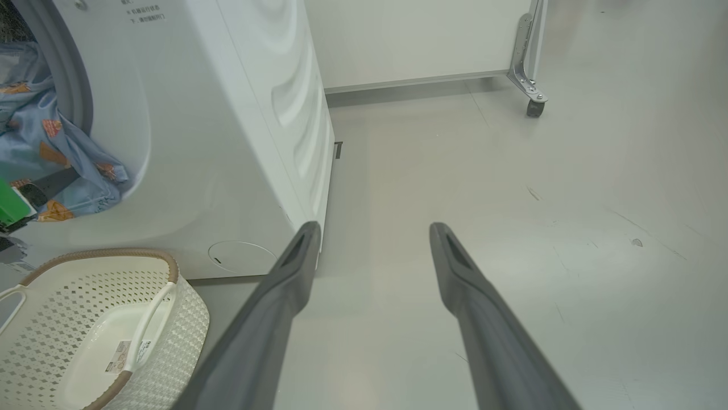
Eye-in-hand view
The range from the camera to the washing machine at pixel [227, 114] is 10.5 inches.
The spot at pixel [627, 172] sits 23.9 inches from the camera.
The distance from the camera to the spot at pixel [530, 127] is 30.2 inches.
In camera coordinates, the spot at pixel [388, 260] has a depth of 20.6 inches.
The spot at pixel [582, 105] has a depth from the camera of 32.0 inches.
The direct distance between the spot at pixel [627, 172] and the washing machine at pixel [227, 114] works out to 31.9 inches.
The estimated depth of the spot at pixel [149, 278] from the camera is 17.8 inches.
